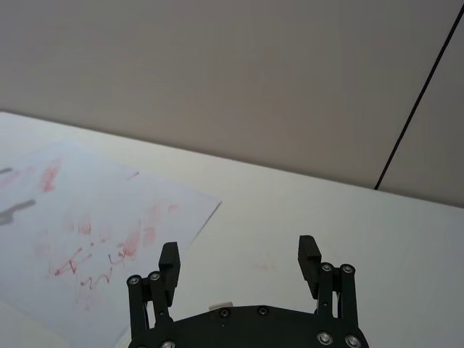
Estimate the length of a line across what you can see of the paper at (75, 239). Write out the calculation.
Physical size ≈ 21.3 cm
Endpoints: (28, 313), (124, 166)
Size in pixels = √((124 - 28)² + (313 - 166)²) = 176 px
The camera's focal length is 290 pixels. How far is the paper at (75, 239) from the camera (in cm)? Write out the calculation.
Depth = focal length · physical size / size in pixels = 290 · 21.3 / 176 = 35.1 cm
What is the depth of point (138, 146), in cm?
46.5
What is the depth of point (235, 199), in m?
0.388
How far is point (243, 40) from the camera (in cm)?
34.7
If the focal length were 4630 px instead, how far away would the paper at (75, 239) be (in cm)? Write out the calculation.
Depth = focal length · physical size / size in pixels = 4630 · 21.3 / 176 = 560.3 cm
